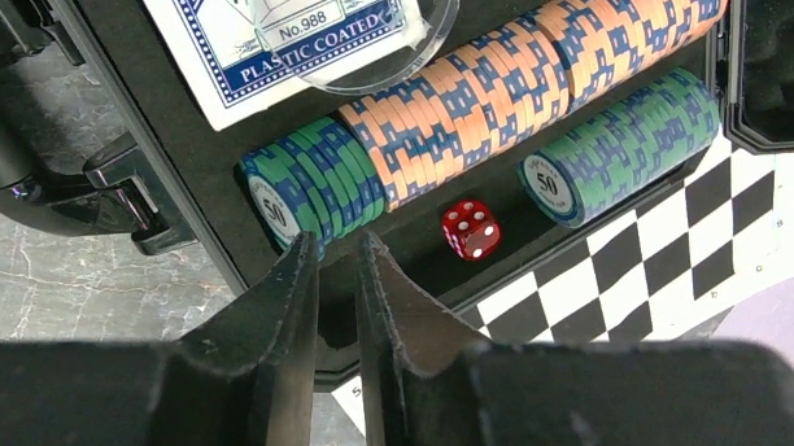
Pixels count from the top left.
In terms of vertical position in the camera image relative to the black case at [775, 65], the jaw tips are further down.
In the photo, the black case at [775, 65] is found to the right of the gripper.
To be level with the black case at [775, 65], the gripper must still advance 0.106 m.
